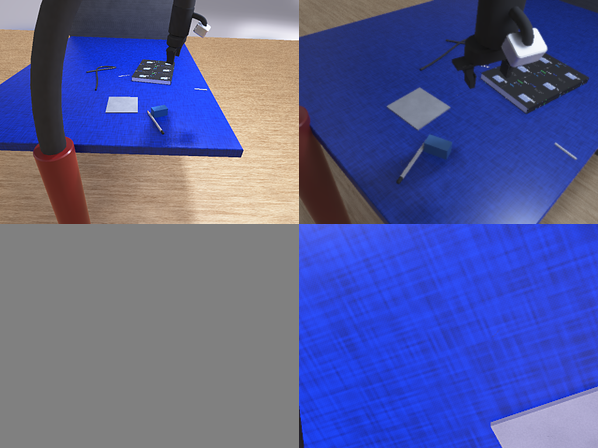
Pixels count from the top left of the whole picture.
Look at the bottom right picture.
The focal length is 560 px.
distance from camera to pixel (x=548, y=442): 30.1 cm.
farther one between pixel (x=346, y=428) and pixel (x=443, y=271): Pixel (x=346, y=428).
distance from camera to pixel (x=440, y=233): 25.4 cm.
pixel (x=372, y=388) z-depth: 29.9 cm.
